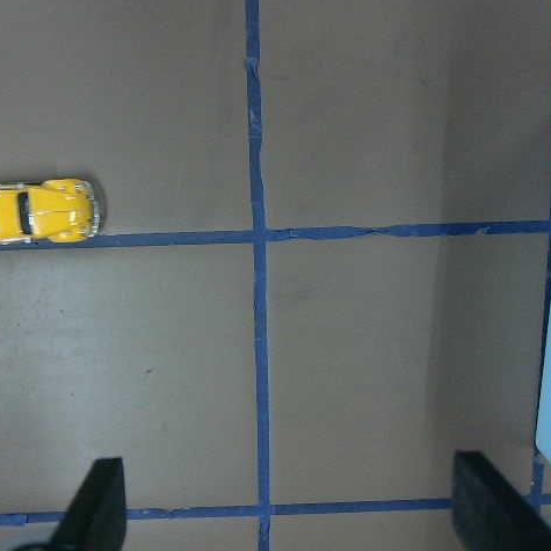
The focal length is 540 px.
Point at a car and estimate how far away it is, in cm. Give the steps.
Position in the image: (17, 214)
Edge pixels: (15, 183), (18, 243)
Apparent size = √((18 - 15)² + (243 - 183)²) = 60 px
True size ≈ 4.6 cm
Depth = focal length · true size / apparent size = 540 · 4.6 / 60 = 41.4 cm
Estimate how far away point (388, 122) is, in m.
0.415
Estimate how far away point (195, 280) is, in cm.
43.5
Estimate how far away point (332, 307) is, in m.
0.440
